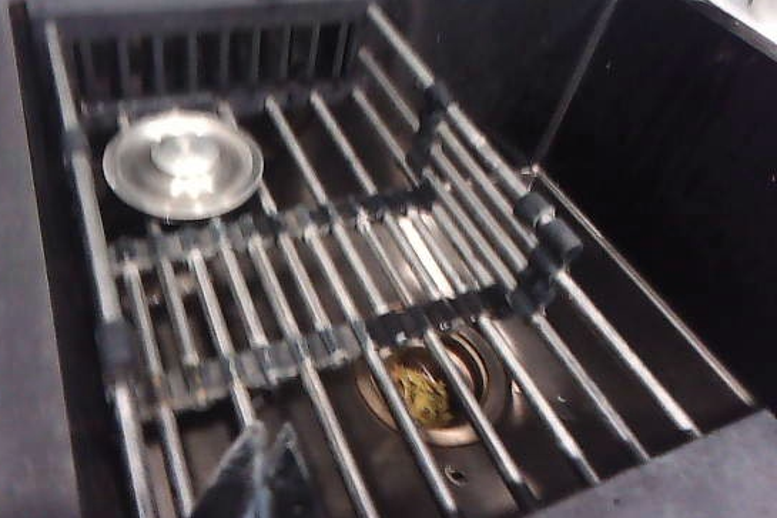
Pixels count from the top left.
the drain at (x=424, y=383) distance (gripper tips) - 40.2 cm.
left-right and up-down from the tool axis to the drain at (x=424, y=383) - Right: 7.3 cm, down: 27.4 cm.
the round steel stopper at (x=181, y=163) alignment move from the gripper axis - Left: 7.6 cm, down: 7.7 cm.
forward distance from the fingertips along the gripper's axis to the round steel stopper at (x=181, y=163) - 25.1 cm.
